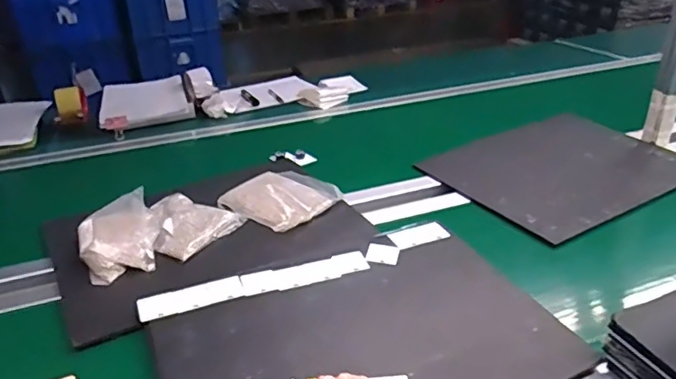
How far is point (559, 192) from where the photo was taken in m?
1.018

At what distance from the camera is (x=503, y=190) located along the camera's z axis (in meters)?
1.042

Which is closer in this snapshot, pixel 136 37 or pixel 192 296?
pixel 192 296

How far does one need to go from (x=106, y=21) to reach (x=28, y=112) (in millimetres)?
1057

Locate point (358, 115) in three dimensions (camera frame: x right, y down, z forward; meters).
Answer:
(0.054, -0.195, 1.484)

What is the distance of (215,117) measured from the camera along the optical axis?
4.618ft

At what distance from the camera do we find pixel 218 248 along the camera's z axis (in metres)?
0.900

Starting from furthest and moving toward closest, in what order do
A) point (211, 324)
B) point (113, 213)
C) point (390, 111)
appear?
point (390, 111) → point (113, 213) → point (211, 324)

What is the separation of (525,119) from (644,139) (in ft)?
0.930

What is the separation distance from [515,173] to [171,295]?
0.672m

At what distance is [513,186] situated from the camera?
3.453 ft

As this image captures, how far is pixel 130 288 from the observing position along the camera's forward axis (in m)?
0.816

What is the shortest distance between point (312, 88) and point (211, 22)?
128.5 centimetres

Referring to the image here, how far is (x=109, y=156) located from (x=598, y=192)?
1032 millimetres

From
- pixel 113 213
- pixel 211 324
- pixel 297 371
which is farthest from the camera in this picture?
pixel 113 213

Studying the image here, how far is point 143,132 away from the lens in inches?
52.34

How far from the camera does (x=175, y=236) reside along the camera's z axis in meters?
0.906

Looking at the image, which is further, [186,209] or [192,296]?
[186,209]

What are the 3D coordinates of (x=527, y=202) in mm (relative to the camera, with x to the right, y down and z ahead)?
(339, 24, 1003)

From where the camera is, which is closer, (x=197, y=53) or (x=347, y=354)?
(x=347, y=354)

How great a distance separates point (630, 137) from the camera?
123.8cm

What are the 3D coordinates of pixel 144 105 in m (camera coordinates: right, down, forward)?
(-0.483, -0.211, 1.401)

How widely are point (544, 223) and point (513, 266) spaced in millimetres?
163
